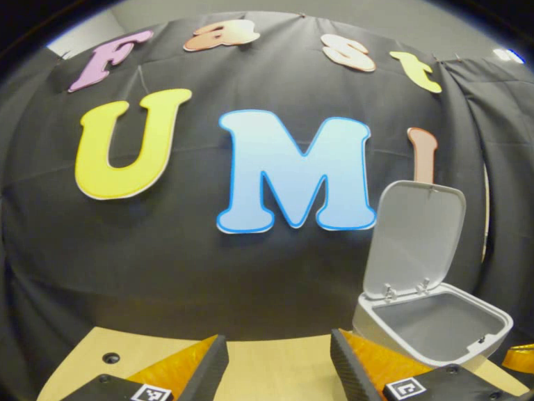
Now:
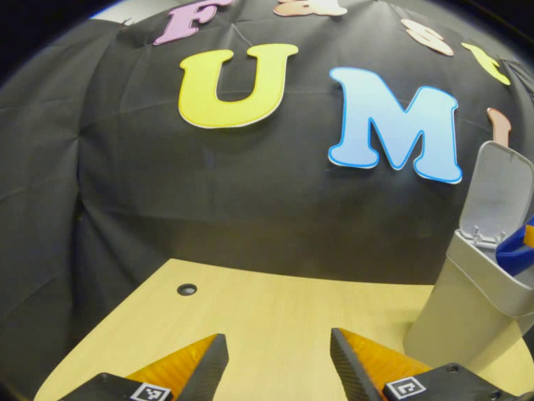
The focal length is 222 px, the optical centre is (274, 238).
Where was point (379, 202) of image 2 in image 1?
[281, 261]
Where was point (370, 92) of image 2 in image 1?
[263, 138]
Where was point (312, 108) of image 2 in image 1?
[204, 166]
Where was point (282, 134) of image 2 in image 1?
[174, 198]
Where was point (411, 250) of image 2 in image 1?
[331, 304]
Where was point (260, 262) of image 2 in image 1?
[173, 332]
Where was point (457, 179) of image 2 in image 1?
[370, 224]
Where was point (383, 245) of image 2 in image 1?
[296, 304]
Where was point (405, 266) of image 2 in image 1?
[328, 319]
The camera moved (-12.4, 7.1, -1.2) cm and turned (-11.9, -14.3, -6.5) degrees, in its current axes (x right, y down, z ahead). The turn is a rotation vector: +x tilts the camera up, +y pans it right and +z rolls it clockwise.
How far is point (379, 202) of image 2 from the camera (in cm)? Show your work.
Same point in image 1: (281, 261)
Lens distortion: too large to triangulate
Depth by eye ≈ 52.8 cm
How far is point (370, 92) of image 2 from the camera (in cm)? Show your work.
Same point in image 1: (263, 138)
Lens distortion: too large to triangulate
Depth by eye ≈ 40.5 cm
